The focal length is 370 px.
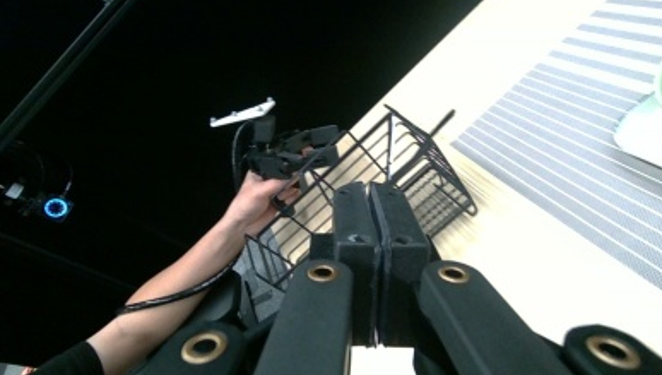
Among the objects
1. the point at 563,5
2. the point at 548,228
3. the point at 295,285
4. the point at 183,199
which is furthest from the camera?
the point at 183,199

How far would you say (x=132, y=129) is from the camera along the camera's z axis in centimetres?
111.7

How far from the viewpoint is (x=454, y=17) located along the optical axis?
4.235 ft

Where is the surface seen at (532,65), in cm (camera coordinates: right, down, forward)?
(25.7, -15.5, 47.2)

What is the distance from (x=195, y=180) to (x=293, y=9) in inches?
26.08

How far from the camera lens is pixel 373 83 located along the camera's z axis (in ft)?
4.373

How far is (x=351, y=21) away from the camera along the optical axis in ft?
3.827

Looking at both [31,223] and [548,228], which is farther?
[31,223]

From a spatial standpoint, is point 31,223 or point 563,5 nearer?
point 563,5

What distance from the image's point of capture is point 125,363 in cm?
52.6

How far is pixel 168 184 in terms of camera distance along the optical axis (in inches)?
50.55

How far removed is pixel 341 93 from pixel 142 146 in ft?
2.222

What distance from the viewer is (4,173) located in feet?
3.397

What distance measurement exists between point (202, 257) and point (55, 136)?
0.833 metres

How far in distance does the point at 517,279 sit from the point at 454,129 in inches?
8.74

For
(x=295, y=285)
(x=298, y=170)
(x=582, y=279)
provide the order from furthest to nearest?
1. (x=298, y=170)
2. (x=582, y=279)
3. (x=295, y=285)

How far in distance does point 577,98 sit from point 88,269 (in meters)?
1.318

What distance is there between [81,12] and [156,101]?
0.940 ft

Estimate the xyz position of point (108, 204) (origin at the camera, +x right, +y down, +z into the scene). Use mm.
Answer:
(-751, 58, 1243)

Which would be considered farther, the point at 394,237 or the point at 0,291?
the point at 0,291

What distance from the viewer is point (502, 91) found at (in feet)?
1.577

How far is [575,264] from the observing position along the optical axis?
324 mm

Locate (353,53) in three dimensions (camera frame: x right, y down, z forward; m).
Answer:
(0.074, -0.444, 1.234)
